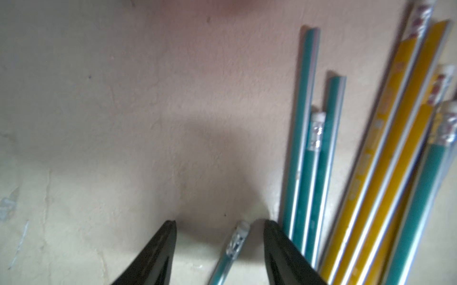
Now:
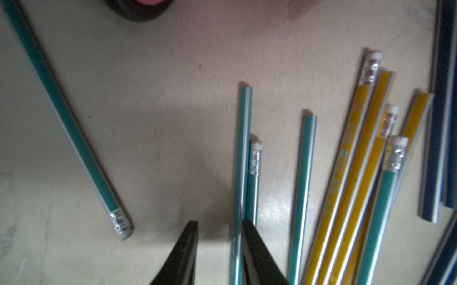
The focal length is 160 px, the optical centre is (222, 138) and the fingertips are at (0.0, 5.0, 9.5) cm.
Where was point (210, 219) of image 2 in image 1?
[216, 194]
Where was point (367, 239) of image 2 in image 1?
[403, 229]
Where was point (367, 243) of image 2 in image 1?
[402, 233]
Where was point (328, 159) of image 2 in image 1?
[356, 132]
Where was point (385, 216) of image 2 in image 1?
[430, 202]
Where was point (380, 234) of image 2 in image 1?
[421, 223]
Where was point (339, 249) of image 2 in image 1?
[366, 238]
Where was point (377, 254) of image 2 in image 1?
[415, 247]
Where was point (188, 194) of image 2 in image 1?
[192, 165]
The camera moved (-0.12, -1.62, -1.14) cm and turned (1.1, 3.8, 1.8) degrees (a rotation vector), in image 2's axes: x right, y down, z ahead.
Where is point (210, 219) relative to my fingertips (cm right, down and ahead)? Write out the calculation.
Same point in image 1: (216, 194)
Lens distortion: small, but non-square pixels can throw off triangulation
Depth ≈ 10.4 cm
Right of the camera ≈ -0.8 cm
Down from the camera ≈ 4.9 cm
Offset = (right, down, depth) − fingertips = (-0.8, 4.9, 10.4) − (0.0, 5.0, 9.5) = (-0.8, -0.1, 0.9) cm
Between the fingers? maybe
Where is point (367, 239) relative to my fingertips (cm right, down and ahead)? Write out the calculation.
Same point in image 1: (403, 229)
Lens distortion: small, but non-square pixels can throw off triangulation
Depth ≈ 9.9 cm
Right of the camera ≈ 9.0 cm
Down from the camera ≈ 5.8 cm
Offset = (right, down, depth) − fingertips = (9.0, 5.8, 9.9) − (0.0, 5.0, 9.5) = (9.0, 0.8, 0.4) cm
Between the fingers? no
